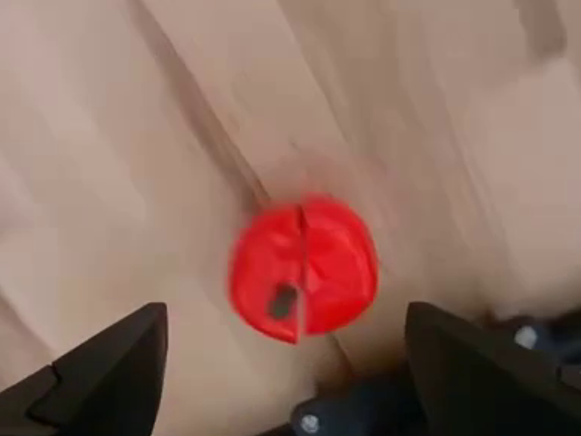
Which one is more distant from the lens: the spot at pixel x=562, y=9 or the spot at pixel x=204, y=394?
The spot at pixel x=204, y=394.
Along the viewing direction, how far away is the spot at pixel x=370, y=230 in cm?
About 23 centimetres.
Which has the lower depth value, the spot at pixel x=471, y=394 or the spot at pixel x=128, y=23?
The spot at pixel x=471, y=394.
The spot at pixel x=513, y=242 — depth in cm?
About 24 centimetres.
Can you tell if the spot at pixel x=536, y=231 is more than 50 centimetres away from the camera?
No.
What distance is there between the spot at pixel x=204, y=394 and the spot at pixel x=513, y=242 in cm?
About 17 centimetres.
